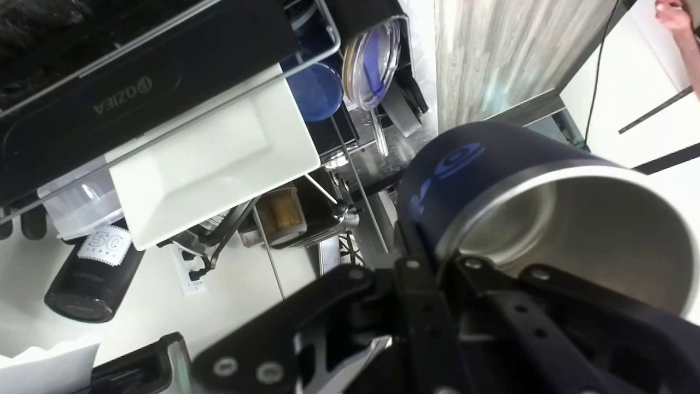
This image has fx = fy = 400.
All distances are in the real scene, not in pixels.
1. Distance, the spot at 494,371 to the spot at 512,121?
My estimate is 515.5 cm.
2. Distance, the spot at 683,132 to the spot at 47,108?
My estimate is 364.1 cm.
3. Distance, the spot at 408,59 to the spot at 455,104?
My estimate is 372.6 cm.
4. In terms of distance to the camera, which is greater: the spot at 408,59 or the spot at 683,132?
The spot at 683,132 is more distant.
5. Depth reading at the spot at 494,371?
I'd say 8.6 cm.
